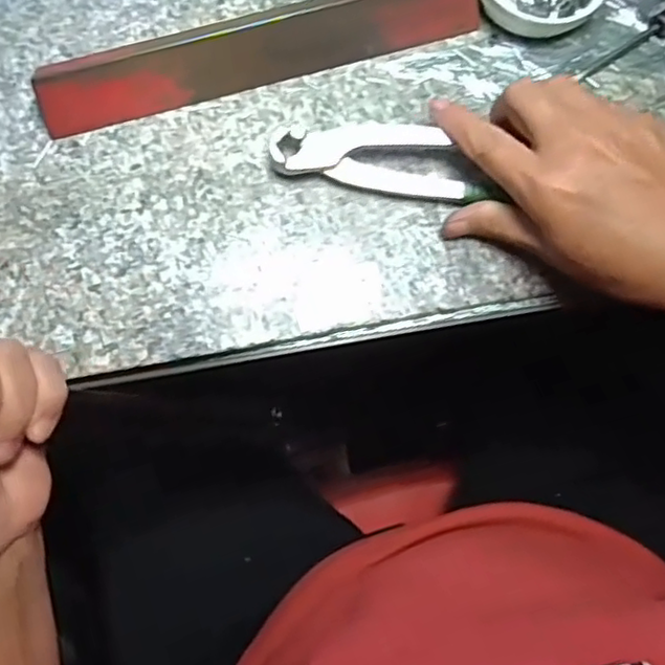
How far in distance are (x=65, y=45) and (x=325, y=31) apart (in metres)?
0.16

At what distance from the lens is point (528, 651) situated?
29.0cm

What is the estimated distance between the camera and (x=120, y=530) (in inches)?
19.44

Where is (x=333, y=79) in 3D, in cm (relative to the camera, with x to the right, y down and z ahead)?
(0.0, -15.1, 38.6)

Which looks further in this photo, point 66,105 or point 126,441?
point 126,441

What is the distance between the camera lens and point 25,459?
0.28 metres

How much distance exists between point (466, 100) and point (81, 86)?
0.724ft

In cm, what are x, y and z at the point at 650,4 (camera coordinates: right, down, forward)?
(19.3, -20.3, 42.0)

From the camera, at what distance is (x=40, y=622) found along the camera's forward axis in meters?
0.30

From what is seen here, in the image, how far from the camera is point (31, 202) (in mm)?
353

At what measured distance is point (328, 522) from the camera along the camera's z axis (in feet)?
1.82

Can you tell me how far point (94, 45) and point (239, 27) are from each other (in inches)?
3.57

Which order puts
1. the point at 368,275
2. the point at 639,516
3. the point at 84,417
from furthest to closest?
the point at 639,516 → the point at 84,417 → the point at 368,275

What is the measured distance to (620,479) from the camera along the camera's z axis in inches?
21.34

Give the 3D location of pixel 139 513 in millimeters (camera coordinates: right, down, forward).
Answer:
(-142, 128, 499)

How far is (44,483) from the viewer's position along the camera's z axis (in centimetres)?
28.8

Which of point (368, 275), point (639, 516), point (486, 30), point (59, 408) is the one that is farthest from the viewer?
point (639, 516)

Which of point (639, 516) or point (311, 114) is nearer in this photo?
point (311, 114)

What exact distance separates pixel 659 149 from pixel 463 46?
0.446ft

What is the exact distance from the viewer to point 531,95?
0.34 m

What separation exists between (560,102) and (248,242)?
17.0 centimetres

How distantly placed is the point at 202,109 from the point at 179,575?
328 millimetres

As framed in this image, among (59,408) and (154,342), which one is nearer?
(59,408)
